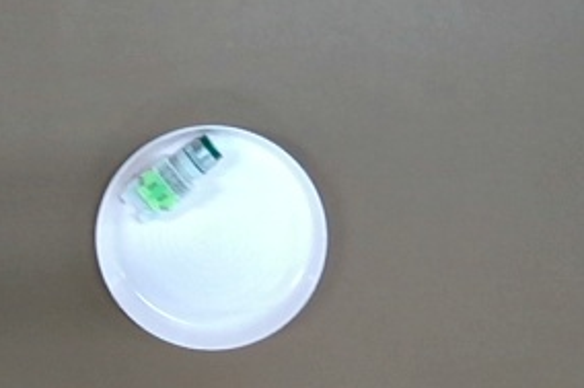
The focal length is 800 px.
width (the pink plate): 18.7 cm
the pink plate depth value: 66.0 cm
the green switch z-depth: 62.0 cm
